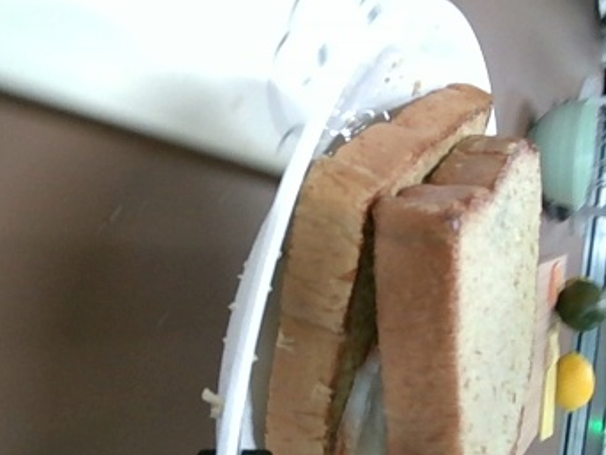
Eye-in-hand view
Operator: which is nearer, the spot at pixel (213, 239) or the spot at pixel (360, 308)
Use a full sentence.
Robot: Between the spot at pixel (213, 239) and the spot at pixel (360, 308), the lens is nearest to the spot at pixel (360, 308).
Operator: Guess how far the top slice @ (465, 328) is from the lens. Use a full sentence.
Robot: Relative to the camera, the top slice @ (465, 328) sits at a depth of 14.8 centimeters.
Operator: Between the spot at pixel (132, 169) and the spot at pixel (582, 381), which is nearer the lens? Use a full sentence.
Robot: When the spot at pixel (582, 381) and the spot at pixel (132, 169) are compared by distance to the camera, the closer is the spot at pixel (132, 169).
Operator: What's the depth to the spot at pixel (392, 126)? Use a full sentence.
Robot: From the viewpoint of this photo, the spot at pixel (392, 126) is 17.5 centimeters away.
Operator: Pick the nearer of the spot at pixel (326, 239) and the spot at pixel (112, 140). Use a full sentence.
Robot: Between the spot at pixel (326, 239) and the spot at pixel (112, 140), the one more in the foreground is the spot at pixel (326, 239).
